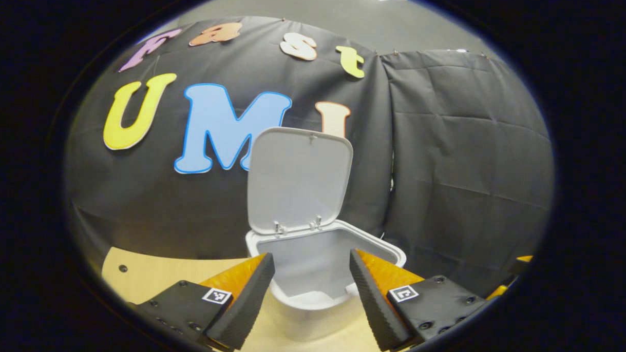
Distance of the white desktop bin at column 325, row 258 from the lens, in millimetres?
About 401 millimetres.

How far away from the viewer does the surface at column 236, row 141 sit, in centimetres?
About 53.5 centimetres.

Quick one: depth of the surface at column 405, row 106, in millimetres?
About 895 millimetres.

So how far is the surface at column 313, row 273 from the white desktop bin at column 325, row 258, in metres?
About 0.070 metres.

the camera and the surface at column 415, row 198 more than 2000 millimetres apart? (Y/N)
N.

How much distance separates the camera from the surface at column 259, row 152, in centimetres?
About 26.6 centimetres.

